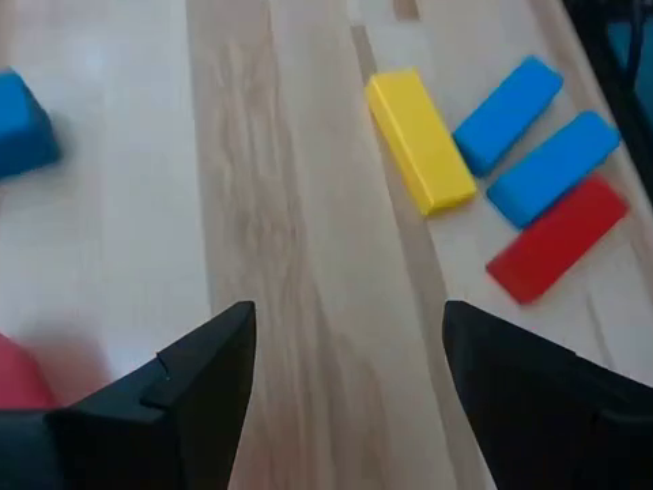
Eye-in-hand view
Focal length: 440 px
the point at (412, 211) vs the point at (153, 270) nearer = The point at (153, 270).
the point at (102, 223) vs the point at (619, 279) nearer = The point at (102, 223).
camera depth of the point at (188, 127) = 21.2 cm.
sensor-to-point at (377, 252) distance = 20.5 cm.
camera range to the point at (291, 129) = 22.1 cm.
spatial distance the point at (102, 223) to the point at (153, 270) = 3.1 cm.
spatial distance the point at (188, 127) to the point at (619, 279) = 22.4 cm.
